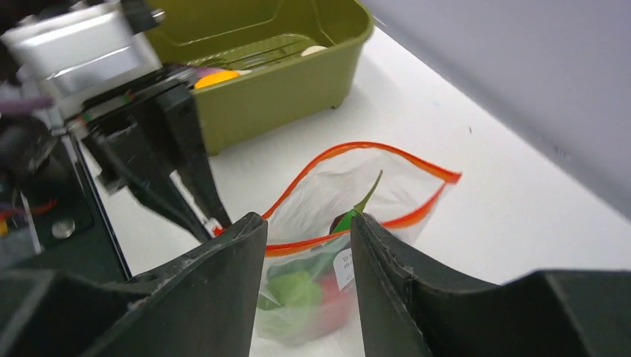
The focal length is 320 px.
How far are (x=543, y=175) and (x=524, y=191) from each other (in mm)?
60

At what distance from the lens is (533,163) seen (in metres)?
0.585

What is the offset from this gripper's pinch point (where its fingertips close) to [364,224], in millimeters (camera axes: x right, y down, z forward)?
(22, 0, -26)

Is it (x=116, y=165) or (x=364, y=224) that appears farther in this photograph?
(x=116, y=165)

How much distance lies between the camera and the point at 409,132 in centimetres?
61.0

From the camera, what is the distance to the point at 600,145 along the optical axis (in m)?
0.553

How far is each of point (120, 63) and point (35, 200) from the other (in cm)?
47.5

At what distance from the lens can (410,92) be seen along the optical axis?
2.191ft

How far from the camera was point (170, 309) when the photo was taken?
0.052 meters

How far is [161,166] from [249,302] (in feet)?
0.416

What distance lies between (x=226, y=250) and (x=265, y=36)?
0.690 meters

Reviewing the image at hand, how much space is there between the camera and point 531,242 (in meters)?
0.498

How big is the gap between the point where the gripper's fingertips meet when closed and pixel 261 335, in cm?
31.7

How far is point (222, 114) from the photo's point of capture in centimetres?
47.2

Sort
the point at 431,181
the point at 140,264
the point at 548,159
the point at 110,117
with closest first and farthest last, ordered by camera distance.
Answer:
the point at 110,117 < the point at 140,264 < the point at 431,181 < the point at 548,159

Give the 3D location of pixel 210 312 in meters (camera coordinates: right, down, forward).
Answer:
(-0.023, 0.031, 0.073)

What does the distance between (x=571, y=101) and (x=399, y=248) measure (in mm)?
651

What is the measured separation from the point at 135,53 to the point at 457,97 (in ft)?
2.140

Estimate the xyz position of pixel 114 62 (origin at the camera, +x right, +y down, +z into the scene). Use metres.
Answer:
(-0.095, -0.055, 0.152)

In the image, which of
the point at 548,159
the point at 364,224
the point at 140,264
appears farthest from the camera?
the point at 548,159

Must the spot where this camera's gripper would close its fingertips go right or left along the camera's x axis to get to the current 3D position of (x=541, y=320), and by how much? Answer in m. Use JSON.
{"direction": "right", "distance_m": 0.026}

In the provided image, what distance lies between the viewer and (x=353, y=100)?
0.647 m

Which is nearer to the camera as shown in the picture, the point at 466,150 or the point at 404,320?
the point at 404,320

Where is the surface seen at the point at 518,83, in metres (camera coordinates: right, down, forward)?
(0.401, -0.182, 0.621)

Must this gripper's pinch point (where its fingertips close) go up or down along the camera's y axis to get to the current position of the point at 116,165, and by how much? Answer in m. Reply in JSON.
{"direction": "up", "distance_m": 0.025}

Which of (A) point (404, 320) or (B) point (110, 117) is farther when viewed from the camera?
(B) point (110, 117)

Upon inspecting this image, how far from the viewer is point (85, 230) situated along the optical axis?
0.470 metres
